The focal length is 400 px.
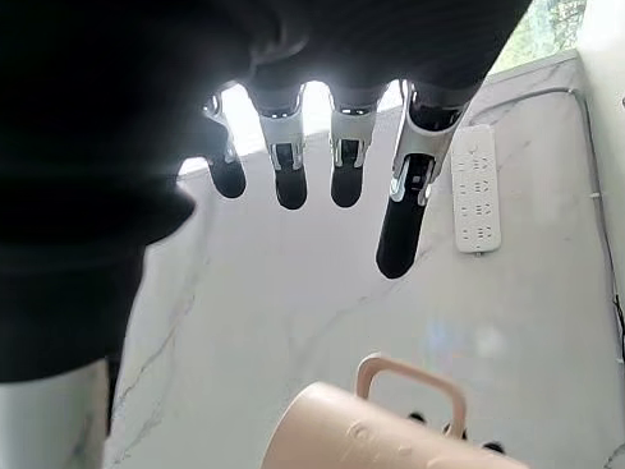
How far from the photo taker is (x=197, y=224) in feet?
3.397

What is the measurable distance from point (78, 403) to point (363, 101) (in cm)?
10.9

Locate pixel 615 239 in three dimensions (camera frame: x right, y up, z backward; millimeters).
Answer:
(412, -8, -559)

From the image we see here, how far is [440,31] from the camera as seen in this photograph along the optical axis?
0.234ft

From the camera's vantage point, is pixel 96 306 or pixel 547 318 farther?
pixel 547 318

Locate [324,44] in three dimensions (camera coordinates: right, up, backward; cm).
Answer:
(0.2, 3.1, -6.9)

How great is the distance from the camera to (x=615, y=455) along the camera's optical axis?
613mm

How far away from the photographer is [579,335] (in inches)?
25.79

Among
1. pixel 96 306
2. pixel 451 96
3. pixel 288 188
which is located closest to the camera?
pixel 96 306

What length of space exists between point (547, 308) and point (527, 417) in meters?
0.188

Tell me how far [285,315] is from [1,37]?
873 millimetres

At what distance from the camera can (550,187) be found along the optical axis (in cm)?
69.3

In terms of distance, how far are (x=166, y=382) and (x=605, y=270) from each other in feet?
3.220

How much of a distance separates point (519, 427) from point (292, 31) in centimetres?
79.9

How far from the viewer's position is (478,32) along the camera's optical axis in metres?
0.073

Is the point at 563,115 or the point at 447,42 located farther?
the point at 563,115

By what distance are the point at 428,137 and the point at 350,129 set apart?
0.127ft

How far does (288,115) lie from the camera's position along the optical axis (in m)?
0.130

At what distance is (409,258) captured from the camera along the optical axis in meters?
0.153

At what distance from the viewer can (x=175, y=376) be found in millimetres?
1027

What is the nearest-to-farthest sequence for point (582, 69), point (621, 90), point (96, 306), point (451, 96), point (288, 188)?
point (96, 306) → point (451, 96) → point (288, 188) → point (621, 90) → point (582, 69)

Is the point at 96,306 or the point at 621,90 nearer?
the point at 96,306

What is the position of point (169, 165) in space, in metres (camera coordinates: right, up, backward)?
(-0.022, 0.010, -0.062)
